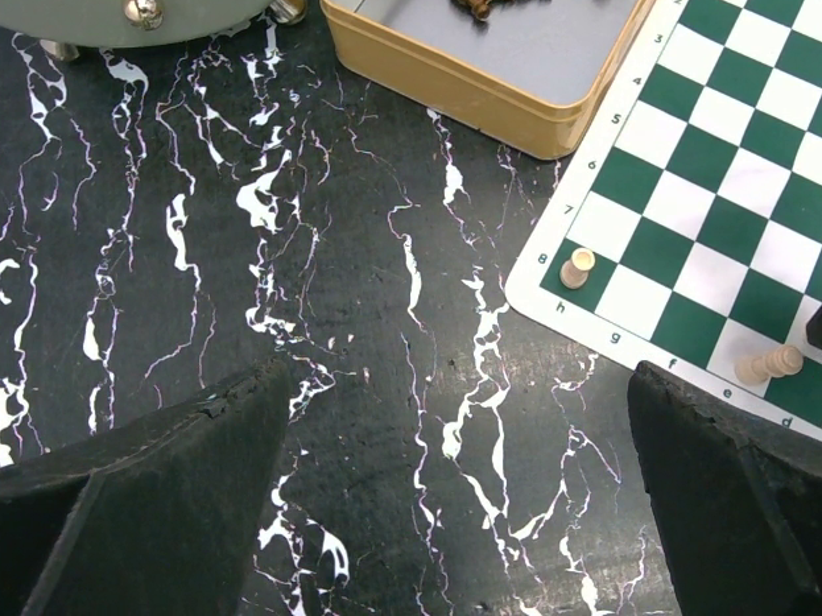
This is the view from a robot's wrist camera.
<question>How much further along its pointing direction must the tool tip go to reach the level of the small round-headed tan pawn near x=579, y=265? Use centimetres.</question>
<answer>14.5 cm in the pointing direction.</answer>
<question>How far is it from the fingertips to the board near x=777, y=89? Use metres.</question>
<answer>I'd put it at 0.363 m.</answer>
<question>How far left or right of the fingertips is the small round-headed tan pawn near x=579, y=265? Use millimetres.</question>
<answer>Around 67 mm to the right.</answer>
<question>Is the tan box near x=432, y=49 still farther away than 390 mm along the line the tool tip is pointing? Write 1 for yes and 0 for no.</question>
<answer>0</answer>
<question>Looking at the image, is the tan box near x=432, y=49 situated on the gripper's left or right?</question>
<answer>The tan box near x=432, y=49? left.</answer>
